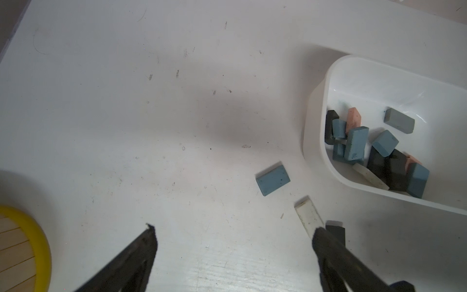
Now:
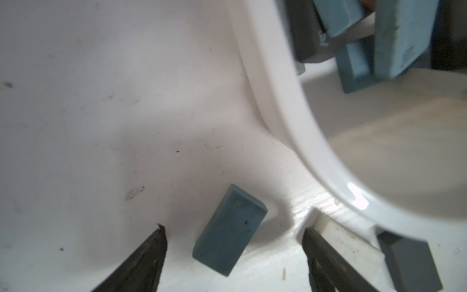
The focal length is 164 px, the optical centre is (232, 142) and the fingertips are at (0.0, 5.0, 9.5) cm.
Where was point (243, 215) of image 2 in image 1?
[281, 176]
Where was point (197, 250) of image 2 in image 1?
[258, 177]
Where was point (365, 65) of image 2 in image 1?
[342, 152]
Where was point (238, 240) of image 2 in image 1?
[275, 184]
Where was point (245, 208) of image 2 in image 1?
[283, 174]
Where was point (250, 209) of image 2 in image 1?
[285, 175]
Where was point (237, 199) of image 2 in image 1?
[282, 169]
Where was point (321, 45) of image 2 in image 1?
[330, 138]
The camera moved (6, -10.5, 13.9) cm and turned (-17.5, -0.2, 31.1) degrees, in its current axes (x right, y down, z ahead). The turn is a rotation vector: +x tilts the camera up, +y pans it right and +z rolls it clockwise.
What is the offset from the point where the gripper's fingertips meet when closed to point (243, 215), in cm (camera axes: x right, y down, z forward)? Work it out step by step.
In image 1: (281, 176)
Lens distortion: small
Corrected for the turn = (281, 176) rotated by (17.5, 0.2, -31.1) degrees = (279, 97)
Parallax in y = 97 - 215 = -118 px
Pixels from centre = 97 - 142 = -45 px
Depth = (focal length * move down - pixels from centre * move ahead) / parallax = (164 * (-10.5) - (-45) * 13.9) / (-118) = (-1722 - (-625.5)) / (-118) = -1096.5 / (-118) = 9.3 cm
Right of the camera ~ 0.6 cm
Down from the camera ~ 3.8 cm
From the fingertips = (right, down, depth) - fingertips = (0.6, 3.8, 9.3) - (0.0, 5.0, 9.5) = (0.6, -1.2, -0.2) cm
Between the fingers? maybe
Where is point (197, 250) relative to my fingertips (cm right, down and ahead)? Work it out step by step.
In image 1: (258, 177)
Lens distortion: small
Corrected for the turn = (258, 177) rotated by (17.5, 0.2, -31.1) degrees = (259, 110)
Parallax in y = 110 - 250 = -140 px
Pixels from centre = 110 - 142 = -32 px
Depth = (focal length * move down - pixels from centre * move ahead) / parallax = (164 * (-10.5) - (-32) * 13.9) / (-140) = (-1722 - (-444.8)) / (-140) = -1277.2 / (-140) = 9.1 cm
Right of the camera ~ -2.0 cm
Down from the camera ~ 5.6 cm
From the fingertips = (right, down, depth) - fingertips = (-2.0, 5.6, 9.1) - (0.0, 5.0, 9.5) = (-2.0, 0.6, -0.4) cm
Between the fingers? yes
